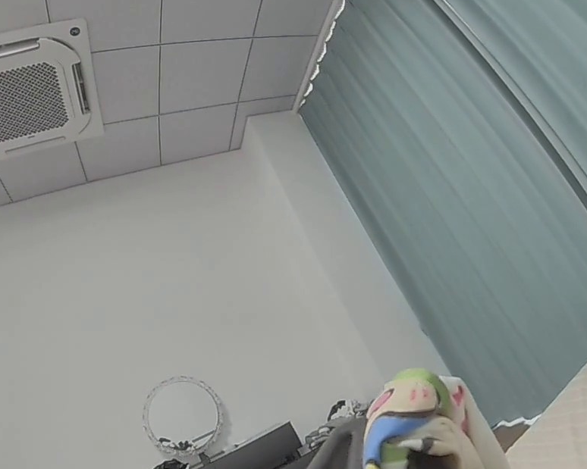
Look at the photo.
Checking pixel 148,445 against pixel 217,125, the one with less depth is pixel 148,445.
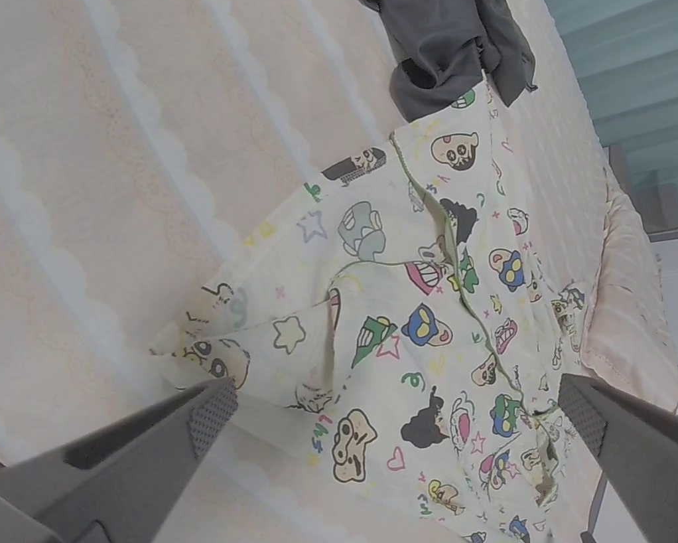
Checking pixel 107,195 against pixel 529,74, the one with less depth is pixel 107,195.
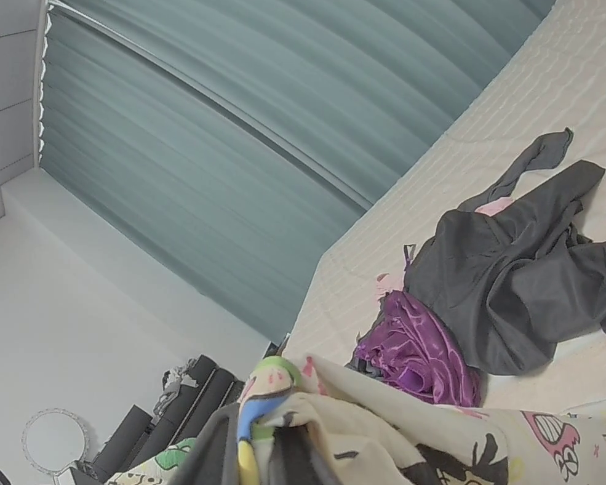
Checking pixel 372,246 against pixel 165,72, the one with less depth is pixel 372,246.
